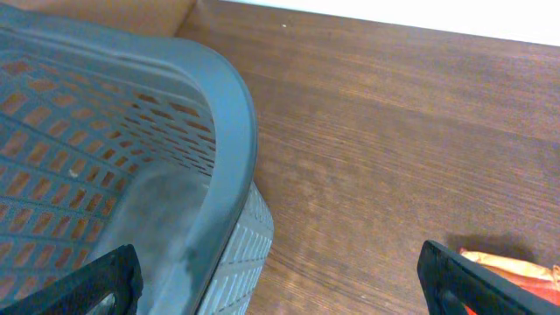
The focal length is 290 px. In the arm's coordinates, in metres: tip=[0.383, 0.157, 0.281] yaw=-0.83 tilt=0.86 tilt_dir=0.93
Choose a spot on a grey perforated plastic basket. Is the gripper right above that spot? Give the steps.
Grey perforated plastic basket: at (82, 157)
Going straight down, the gripper lands at: (328, 268)
Error right in the image ≈ -0.273 m
Error up in the image ≈ 0.119 m
Image right, in the arm's axes = (cos(yaw), sin(yaw)) = (cos(-0.83), sin(-0.83)) = (0.675, -0.738)
Image up, in the arm's axes = (-sin(yaw), cos(yaw)) = (0.738, 0.675)
Move = error right × image right + error up × image up = -0.273 × (0.675, -0.738) + 0.119 × (0.738, 0.675) = (-0.096, 0.282) m
Target = tip + move = (0.383, 0.157) + (-0.096, 0.282) = (0.287, 0.439) m
Distance to move = √((-0.096)² + 0.282²) = 0.298 m
Lined up (within 0.02 m)? 0.298 ≥ 0.02, so no
